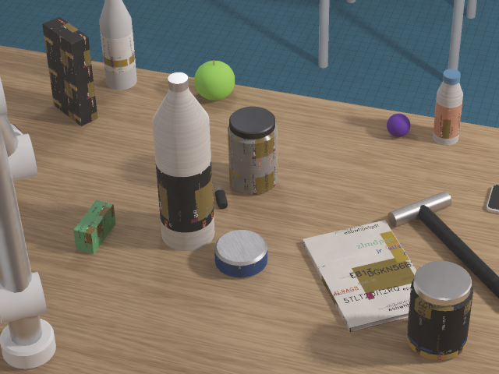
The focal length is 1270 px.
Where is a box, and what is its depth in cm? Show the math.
Location: (94, 227)
Endpoints: (78, 249), (111, 203)
Size in the image = sqrt((111 - 78)^2 + (249 - 203)^2) = 57 px
Physical size: about 9.4 cm
Distance = focal length * physical size / size in the image = 1270 * 9.4 / 57 = 209.4 cm
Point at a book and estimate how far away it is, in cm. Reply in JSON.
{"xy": [364, 273], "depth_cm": 201.5}
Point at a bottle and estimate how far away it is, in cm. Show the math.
Location: (448, 109)
Endpoints: (436, 106), (461, 108)
Size in the image = sqrt((461 - 436)^2 + (108 - 106)^2) = 25 px
Physical size: about 4.3 cm
Distance = focal length * physical size / size in the image = 1270 * 4.3 / 25 = 218.4 cm
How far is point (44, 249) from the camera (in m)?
2.088
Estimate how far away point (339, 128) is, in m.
2.329
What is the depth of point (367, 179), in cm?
221.4
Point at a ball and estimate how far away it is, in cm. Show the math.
Location: (398, 125)
Endpoints: (387, 125), (409, 125)
Size in the image = 409 - 387 = 22 px
Physical size: about 4.0 cm
Distance = focal length * physical size / size in the image = 1270 * 4.0 / 22 = 230.9 cm
